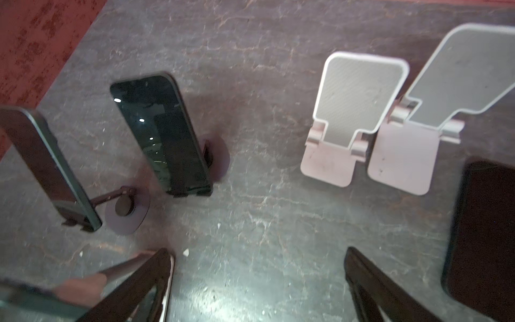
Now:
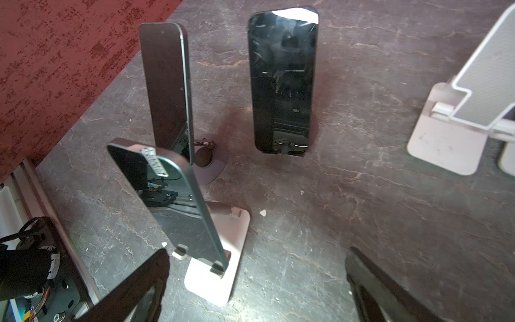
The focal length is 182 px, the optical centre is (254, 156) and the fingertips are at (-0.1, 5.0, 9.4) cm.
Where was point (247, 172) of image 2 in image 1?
[169, 214]
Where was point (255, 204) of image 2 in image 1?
[178, 245]
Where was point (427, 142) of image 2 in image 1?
[315, 160]
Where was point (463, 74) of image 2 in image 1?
[317, 109]
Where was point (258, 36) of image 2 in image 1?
[125, 100]
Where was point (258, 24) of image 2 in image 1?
[123, 90]
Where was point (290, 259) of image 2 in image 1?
[212, 293]
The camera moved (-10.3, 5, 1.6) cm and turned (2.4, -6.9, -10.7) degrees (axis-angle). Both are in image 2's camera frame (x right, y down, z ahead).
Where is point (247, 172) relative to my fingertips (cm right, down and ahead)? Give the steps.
Match in image 1: (169, 214)
Lens distortion: small
With the camera's turn undone = (169, 214) rotated by (-2.4, 6.9, 10.7) degrees = (184, 205)
Disparity in x = 184 - 247 = -63 px
Pixels from centre = 184 - 254 = -70 px
Depth = (focal length * move right - pixels from centre * move ahead) / disparity = (182 * (-10.3) - (-70) * 1.6) / (-63) = (-1874.6 - (-112)) / (-63) = -1762.6 / (-63) = 28.0 cm
Right of the camera = (x - centre x) * depth / focal length = (247 - 254) * 28.0 / 182 = -1.1 cm
Down from the camera = (y - centre y) * depth / focal length = (172 - 156) * 28.0 / 182 = 2.5 cm
From the fingertips = (right, down, depth) - fingertips = (-1.1, 2.5, 28.0) - (-0.1, 5.0, 9.4) = (-1.0, -2.5, 18.6) cm
Would the fingertips close on that exact spot? no
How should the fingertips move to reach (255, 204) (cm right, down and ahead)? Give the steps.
Match in image 1: (178, 245)
Lens distortion: small
With the camera's turn undone = (178, 245) rotated by (-2.4, 6.9, 10.7) degrees = (186, 237)
Disparity in x = 186 - 255 = -69 px
Pixels from centre = 186 - 254 = -68 px
Depth = (focal length * move right - pixels from centre * move ahead) / disparity = (182 * (-10.3) - (-68) * 1.6) / (-69) = (-1874.6 - (-108.8)) / (-69) = -1765.8 / (-69) = 25.6 cm
Right of the camera: about 0.2 cm
Down from the camera: about 6.4 cm
From the fingertips = (right, down, depth) - fingertips = (0.2, 6.4, 25.6) - (-0.1, 5.0, 9.4) = (0.3, 1.4, 16.2) cm
Would the fingertips close on that exact spot? no
